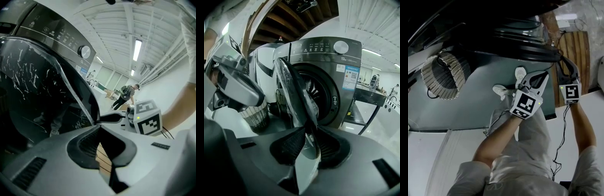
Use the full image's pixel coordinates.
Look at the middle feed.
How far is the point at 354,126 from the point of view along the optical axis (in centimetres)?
61.7

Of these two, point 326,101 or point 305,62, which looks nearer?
point 305,62

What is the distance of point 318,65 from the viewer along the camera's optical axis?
253mm

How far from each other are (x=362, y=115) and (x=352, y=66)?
1093mm

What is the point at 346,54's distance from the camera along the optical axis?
0.565ft

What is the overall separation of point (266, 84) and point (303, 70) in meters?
0.624

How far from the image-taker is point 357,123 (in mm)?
591

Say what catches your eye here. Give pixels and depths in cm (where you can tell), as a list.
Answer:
- washing machine [341, 68]: 20.6 cm
- door [291, 88]

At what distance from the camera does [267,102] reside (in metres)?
0.820

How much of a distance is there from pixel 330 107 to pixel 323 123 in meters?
0.147

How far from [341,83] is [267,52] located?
863mm

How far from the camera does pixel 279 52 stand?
1.138ft

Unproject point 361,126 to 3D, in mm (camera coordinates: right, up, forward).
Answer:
(894, -459, 553)

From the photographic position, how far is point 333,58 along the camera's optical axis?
0.674 ft

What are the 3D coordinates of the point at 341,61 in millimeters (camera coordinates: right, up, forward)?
(173, 164, 195)

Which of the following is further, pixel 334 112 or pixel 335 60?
pixel 334 112

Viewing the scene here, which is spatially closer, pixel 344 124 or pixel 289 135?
pixel 289 135

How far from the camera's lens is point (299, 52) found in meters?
0.276
